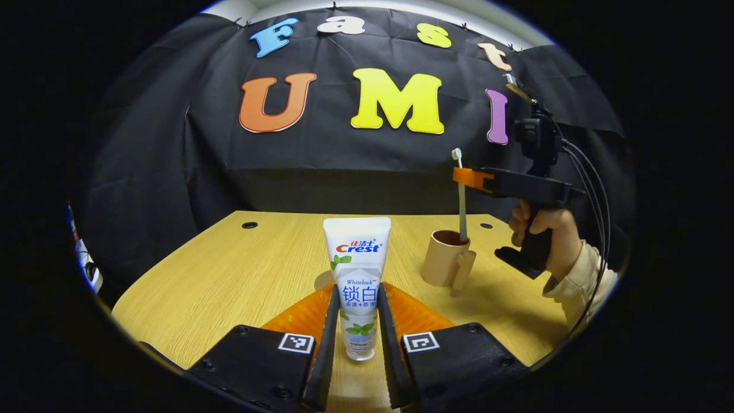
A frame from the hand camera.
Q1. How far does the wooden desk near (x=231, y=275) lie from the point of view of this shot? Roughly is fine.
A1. 27 centimeters, roughly.

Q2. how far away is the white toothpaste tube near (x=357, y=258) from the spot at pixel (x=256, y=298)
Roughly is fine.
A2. Just about 24 centimeters.

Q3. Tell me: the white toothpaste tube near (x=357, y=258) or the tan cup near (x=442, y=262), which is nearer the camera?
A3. Going with the white toothpaste tube.

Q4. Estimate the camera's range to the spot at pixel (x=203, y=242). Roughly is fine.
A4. That's 35 centimeters.

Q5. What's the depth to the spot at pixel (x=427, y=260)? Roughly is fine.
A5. Roughly 32 centimeters.

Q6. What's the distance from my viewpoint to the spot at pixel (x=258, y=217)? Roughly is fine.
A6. Around 57 centimeters.

